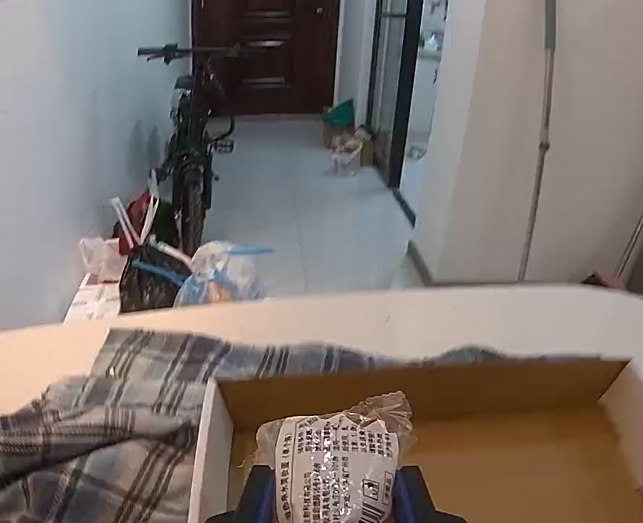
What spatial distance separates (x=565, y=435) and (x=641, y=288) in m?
1.80

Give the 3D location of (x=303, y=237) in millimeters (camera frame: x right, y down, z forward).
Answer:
(-80, -107, 1982)

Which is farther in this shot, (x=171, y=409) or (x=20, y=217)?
(x=20, y=217)

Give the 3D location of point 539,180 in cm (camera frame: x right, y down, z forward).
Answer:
(68.4, -29.0, 129.6)

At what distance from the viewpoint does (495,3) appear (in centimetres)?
107.0

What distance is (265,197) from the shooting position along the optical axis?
2342 millimetres

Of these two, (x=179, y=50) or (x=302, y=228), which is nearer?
(x=179, y=50)

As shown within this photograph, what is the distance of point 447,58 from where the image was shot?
137.4 cm

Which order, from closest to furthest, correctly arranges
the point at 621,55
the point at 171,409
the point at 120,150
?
the point at 171,409, the point at 621,55, the point at 120,150

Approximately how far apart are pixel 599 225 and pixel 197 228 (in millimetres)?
1524

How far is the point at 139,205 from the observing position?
143.7 cm

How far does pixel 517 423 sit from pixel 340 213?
6.602 feet

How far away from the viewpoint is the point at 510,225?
1.43m

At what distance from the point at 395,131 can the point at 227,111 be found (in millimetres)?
1923

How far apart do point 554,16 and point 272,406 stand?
4.546ft

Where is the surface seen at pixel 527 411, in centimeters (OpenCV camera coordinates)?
(12.0, 8.2, 22.7)

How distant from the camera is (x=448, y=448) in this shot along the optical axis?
0.689ft

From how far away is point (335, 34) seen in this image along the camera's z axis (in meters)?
3.51

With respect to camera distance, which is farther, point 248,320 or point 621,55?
point 621,55

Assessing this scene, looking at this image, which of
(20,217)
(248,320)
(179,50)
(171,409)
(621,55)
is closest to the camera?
(171,409)

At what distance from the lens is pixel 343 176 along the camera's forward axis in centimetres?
264.4

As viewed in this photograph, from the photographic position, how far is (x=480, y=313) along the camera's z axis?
0.34 m

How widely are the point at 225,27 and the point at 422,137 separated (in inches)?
79.54
